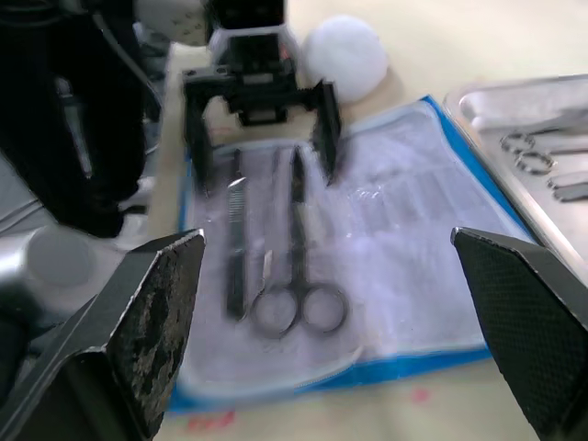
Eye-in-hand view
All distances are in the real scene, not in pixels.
The estimated distance from point (x=228, y=393) to point (x=565, y=141) is 303 mm.
The image puts point (x=298, y=133) at a depth of 270 mm.
Point (x=228, y=393) has a depth from the camera of 150 mm.
The depth of point (x=438, y=328) is 168 mm.
